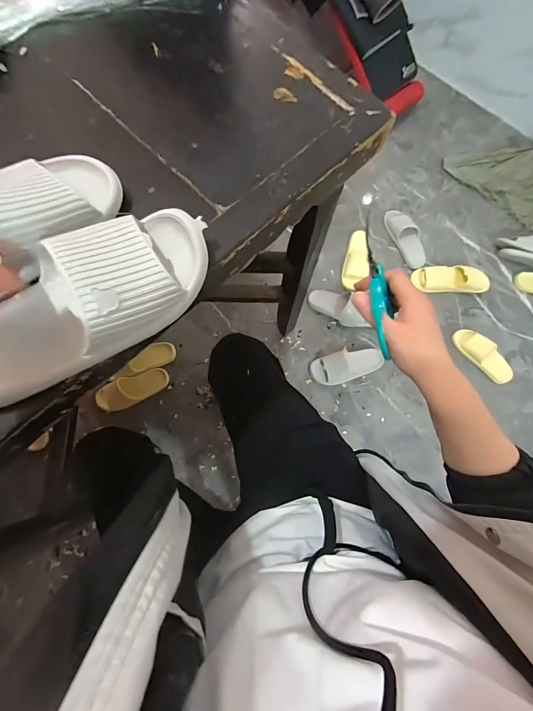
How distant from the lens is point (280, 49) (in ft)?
1.405

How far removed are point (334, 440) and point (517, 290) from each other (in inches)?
48.68

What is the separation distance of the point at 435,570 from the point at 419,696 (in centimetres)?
9.3

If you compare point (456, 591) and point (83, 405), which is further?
point (83, 405)

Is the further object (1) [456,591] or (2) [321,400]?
(2) [321,400]

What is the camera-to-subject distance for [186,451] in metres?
1.143

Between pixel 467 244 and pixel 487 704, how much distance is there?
1563 mm

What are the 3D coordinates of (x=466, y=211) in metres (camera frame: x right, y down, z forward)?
(0.893, -0.644, 1.395)

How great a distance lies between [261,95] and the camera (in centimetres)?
40.4

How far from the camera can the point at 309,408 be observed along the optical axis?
24.84 inches

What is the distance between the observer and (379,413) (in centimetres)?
115.9

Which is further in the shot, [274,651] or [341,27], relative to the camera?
[341,27]

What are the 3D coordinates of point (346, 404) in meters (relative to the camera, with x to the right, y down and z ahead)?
(0.304, 0.184, 1.180)

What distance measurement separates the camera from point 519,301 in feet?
4.259

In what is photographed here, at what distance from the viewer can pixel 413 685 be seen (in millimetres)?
173

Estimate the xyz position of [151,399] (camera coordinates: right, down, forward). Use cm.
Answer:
(-43.8, 16.8, 118.5)

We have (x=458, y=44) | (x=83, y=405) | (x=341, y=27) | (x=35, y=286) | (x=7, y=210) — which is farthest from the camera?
(x=458, y=44)

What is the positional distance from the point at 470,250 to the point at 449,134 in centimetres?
63.3

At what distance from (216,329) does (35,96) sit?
89.1 cm

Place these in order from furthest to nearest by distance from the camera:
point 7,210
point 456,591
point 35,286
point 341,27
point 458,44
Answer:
point 458,44, point 341,27, point 35,286, point 7,210, point 456,591

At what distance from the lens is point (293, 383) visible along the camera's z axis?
1.202m

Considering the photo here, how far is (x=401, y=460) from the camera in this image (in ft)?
3.639

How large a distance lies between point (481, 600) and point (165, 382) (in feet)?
3.623
